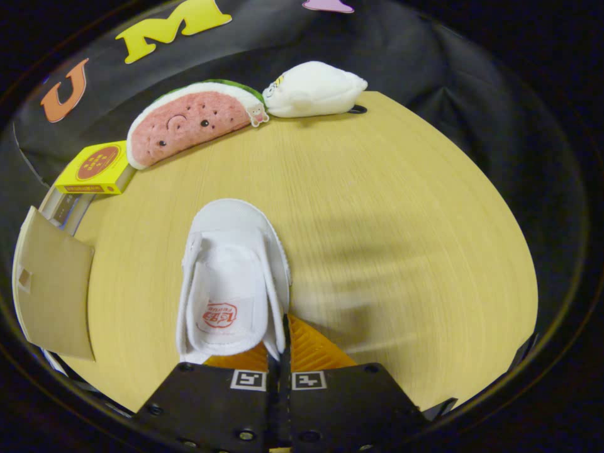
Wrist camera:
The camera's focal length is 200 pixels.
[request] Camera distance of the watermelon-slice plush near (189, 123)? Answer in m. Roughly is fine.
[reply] 0.27
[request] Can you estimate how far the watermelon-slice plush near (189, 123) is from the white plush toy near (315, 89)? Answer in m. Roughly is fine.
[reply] 0.22
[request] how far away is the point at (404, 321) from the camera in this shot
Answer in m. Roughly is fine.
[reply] 0.14
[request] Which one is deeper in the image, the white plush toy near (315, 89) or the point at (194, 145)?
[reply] point at (194, 145)
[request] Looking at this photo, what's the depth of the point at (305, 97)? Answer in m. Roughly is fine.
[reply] 0.27
